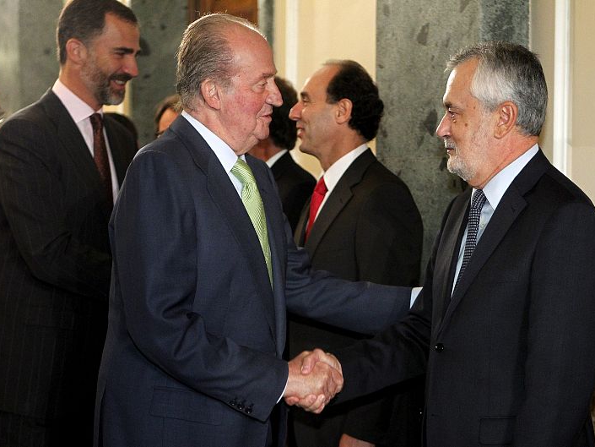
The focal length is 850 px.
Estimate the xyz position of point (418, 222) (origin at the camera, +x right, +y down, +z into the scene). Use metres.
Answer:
(0.49, 0.00, 3.48)

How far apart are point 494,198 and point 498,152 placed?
0.42 feet

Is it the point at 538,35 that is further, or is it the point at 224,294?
the point at 538,35

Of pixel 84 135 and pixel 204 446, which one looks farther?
pixel 84 135

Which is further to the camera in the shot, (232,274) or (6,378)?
(6,378)

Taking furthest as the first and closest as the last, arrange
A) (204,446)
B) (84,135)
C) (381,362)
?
(84,135)
(381,362)
(204,446)

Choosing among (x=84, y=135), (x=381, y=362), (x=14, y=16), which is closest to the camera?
(x=381, y=362)

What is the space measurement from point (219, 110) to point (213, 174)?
227 millimetres

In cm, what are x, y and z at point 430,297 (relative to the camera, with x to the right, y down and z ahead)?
(44, 24, 281)

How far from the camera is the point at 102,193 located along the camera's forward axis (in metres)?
3.31

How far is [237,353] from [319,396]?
1.41ft

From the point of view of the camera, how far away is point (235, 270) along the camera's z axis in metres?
2.31

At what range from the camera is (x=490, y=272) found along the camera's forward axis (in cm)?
225

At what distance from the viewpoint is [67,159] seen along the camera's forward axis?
128 inches

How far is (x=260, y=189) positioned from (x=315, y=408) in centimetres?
69

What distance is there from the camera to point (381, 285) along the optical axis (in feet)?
10.4

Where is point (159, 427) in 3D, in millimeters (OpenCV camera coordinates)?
(-369, 543, 2264)

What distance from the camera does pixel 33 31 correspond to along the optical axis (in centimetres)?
584

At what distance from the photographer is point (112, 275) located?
93.8 inches

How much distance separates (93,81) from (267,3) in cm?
194

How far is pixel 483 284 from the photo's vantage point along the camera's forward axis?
7.39 ft

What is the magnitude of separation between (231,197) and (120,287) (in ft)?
1.29

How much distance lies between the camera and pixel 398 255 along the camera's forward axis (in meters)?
3.37
